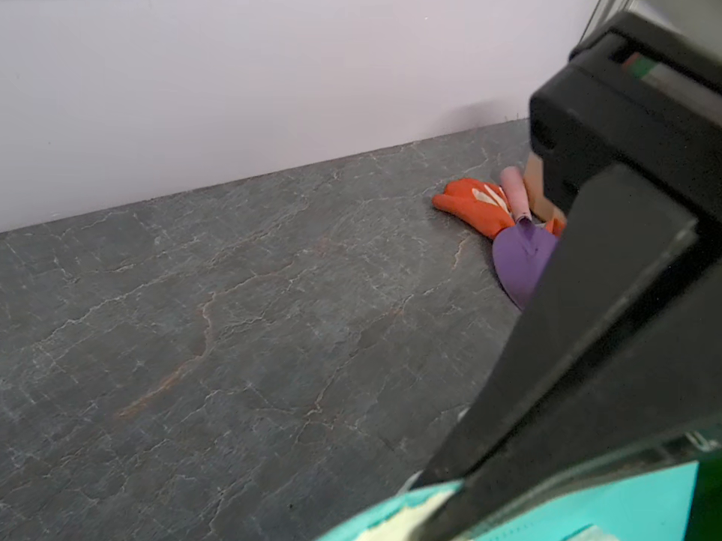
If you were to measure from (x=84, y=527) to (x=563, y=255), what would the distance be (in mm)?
304

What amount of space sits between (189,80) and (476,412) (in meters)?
0.426

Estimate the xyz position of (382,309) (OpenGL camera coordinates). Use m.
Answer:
(0.019, -0.034, -0.447)

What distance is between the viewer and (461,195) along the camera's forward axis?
0.568 meters

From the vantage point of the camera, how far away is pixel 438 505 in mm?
89

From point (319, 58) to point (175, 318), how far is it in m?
0.277

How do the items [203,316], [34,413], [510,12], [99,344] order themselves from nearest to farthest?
[34,413] → [99,344] → [203,316] → [510,12]

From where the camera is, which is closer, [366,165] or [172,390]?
[172,390]

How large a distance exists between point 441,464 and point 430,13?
1.818ft

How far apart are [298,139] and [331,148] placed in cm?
4.8

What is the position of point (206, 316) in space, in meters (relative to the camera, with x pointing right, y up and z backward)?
(-0.123, -0.036, -0.397)

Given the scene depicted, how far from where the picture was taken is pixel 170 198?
0.478 metres

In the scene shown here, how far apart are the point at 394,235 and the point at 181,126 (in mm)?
222

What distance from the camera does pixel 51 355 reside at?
343 millimetres

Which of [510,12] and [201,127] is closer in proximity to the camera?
[201,127]

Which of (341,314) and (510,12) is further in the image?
(510,12)

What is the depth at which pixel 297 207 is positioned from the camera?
514mm

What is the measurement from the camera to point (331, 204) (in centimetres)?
53.2

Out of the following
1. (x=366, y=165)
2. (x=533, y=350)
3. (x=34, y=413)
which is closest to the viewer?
(x=533, y=350)

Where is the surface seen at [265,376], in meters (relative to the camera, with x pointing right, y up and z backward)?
(-0.072, -0.076, -0.372)

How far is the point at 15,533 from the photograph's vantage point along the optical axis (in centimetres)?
26.6

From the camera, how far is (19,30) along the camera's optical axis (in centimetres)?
34.9

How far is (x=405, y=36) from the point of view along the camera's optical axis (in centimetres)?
56.1
